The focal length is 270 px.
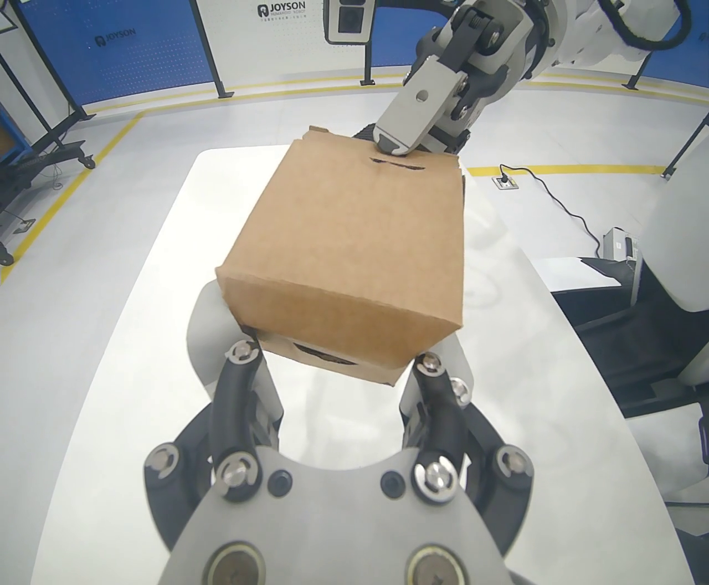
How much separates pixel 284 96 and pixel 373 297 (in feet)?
10.335

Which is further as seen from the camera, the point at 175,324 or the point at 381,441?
the point at 175,324

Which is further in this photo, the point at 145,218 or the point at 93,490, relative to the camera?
the point at 145,218

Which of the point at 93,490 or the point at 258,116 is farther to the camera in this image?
the point at 258,116

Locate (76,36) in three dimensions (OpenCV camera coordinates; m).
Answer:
(-2.387, -2.372, 2.016)

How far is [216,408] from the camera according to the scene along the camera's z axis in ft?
0.253

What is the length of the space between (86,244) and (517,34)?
1967 millimetres

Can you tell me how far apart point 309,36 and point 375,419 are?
3223 mm

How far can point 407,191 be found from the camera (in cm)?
11.5

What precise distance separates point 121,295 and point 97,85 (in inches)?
111.98

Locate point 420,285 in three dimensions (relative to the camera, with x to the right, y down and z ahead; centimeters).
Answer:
(2.7, -0.4, 8.8)

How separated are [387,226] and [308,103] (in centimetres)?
285.4

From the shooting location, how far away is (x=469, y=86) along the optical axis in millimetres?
132

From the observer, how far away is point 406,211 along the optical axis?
10.7 centimetres

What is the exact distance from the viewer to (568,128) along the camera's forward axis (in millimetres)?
1968

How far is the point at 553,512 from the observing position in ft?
0.728

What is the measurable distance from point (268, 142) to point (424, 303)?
7.471ft

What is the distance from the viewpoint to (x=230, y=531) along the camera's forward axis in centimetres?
5.2

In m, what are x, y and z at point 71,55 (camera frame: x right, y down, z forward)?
(-2.527, -2.292, 2.126)

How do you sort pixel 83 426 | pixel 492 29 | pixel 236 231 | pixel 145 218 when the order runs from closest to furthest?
pixel 492 29 < pixel 83 426 < pixel 236 231 < pixel 145 218

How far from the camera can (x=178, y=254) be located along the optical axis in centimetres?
41.5

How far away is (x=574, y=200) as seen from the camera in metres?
1.458

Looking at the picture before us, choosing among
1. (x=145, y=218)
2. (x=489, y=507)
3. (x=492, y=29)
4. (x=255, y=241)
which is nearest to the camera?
(x=489, y=507)
